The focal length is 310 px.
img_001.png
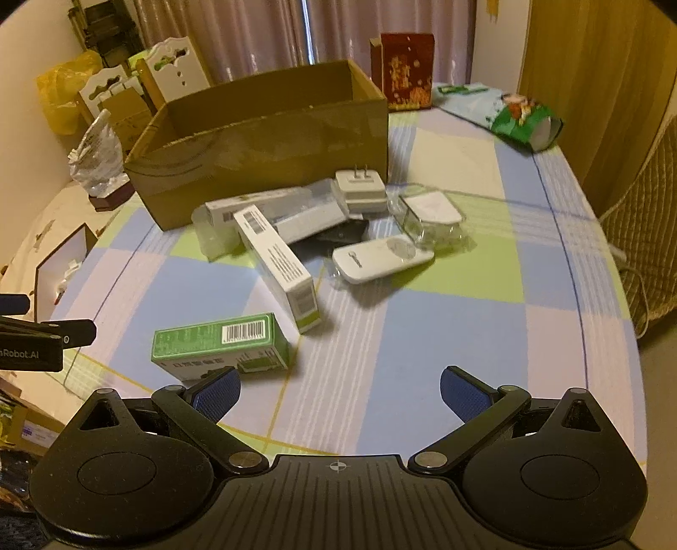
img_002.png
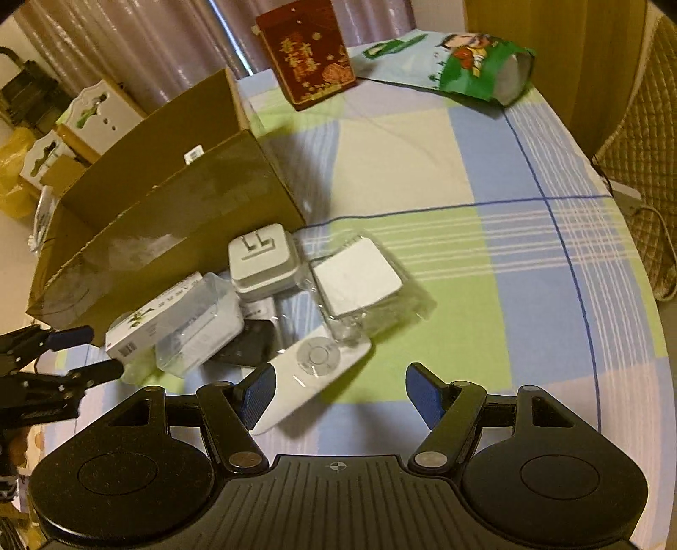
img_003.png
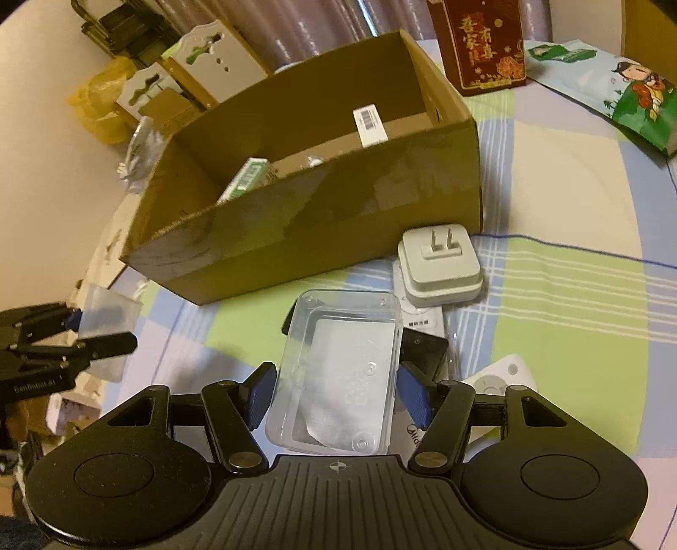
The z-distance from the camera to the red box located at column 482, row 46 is twenty-seven centimetres.
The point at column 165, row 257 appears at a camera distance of twenty-seven centimetres.
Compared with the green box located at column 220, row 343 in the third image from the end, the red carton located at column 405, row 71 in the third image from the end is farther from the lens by twenty-two centimetres.
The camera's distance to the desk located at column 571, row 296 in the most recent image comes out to twenty-one centimetres.
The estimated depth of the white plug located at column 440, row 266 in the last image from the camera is twenty-three centimetres.
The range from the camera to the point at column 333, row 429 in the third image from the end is twenty-four centimetres.
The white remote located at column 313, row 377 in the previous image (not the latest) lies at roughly twenty-two centimetres from the camera.
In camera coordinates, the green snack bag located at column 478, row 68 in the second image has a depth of twenty-eight centimetres.
